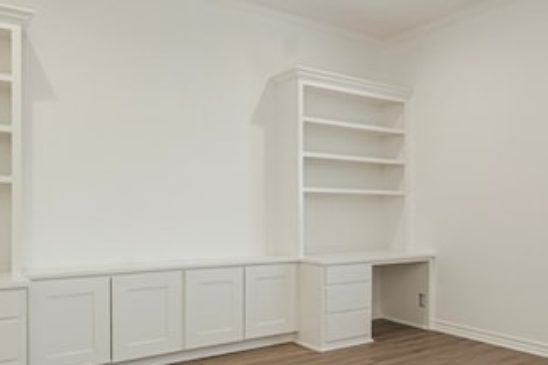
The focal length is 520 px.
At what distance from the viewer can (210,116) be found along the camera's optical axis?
15.2ft

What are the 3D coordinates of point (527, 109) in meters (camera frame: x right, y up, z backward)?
(2.10, 0.60, -4.09)

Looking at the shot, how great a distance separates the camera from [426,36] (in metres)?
5.11

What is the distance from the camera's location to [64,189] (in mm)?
4039

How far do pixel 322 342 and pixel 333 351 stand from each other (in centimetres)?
12

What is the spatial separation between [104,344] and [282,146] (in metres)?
2.16

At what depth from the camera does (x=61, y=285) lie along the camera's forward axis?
11.9 ft

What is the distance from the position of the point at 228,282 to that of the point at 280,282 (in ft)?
1.57

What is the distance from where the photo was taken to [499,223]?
4285mm

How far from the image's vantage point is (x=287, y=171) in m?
4.71

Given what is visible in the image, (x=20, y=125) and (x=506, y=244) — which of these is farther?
(x=506, y=244)

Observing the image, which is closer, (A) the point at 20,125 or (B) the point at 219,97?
(A) the point at 20,125

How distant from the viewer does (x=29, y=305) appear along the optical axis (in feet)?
11.6

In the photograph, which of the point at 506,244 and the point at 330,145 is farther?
the point at 330,145

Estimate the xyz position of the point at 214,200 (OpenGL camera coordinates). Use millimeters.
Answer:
(-489, -154, -4641)

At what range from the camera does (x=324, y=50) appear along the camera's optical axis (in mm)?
5299

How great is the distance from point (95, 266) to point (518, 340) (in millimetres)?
3362

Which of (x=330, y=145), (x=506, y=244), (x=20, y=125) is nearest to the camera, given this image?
(x=20, y=125)

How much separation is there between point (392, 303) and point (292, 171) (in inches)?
74.2

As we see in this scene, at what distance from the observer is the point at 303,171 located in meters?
4.78

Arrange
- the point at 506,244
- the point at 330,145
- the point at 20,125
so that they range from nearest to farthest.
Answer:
1. the point at 20,125
2. the point at 506,244
3. the point at 330,145

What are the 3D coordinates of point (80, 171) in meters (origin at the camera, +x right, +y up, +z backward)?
(-1.39, 0.08, -4.09)

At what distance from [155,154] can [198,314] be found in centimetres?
132
